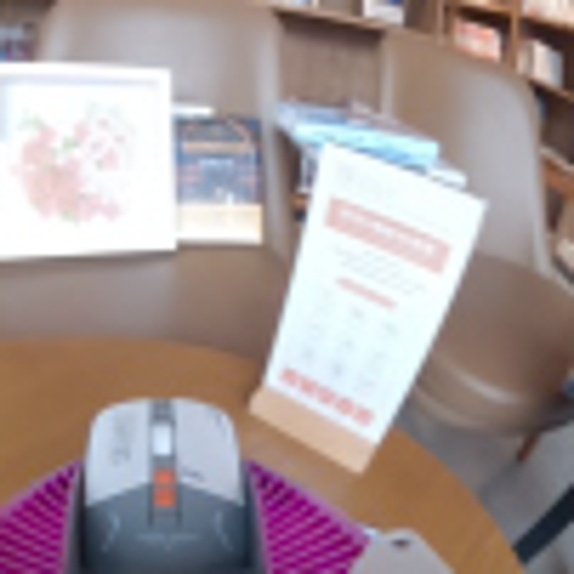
Order the surface at 65,531 and the surface at 502,93 by distance to the camera: which is closest?
=> The surface at 65,531
Order the surface at 281,571 and the surface at 514,31 by distance to the camera: which is closest?
=> The surface at 281,571
Order the surface at 36,235 and the surface at 349,25 by distance to the camera: which is closest?
=> The surface at 36,235
Depth to the surface at 247,292, please. Report lengths in mm.
=> Approx. 695 mm
Estimate the distance that separates the surface at 502,93 and the surface at 514,31. Report lengths in mm.
=> Approx. 2014 mm
